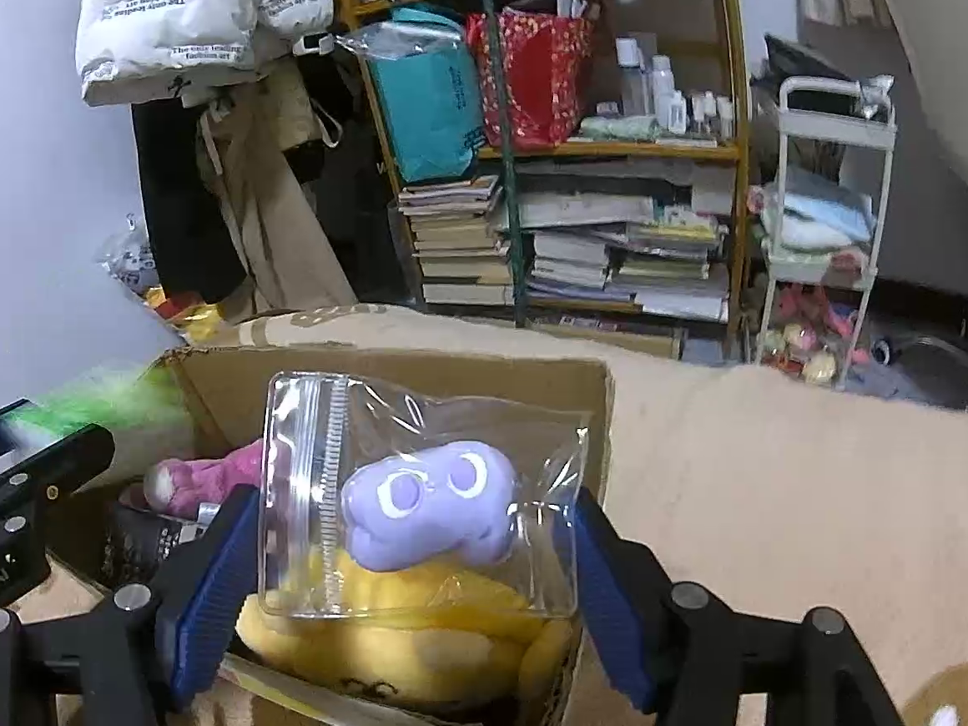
Suppose the pink plush located at (210, 475) got nudged directly away from the yellow plush located at (410, 650). Would it move to the right or left in the image? -> left
Suppose wrapping paper unrolled sideways across the frame reached the white trolley first and the purple plush toy second. Which edge, left or right, did it start at? -> right
If the white trolley and the pink plush located at (210, 475) were both pushed leftward across the camera's view, which of the white trolley or the pink plush located at (210, 475) would be in the lead? -> the pink plush
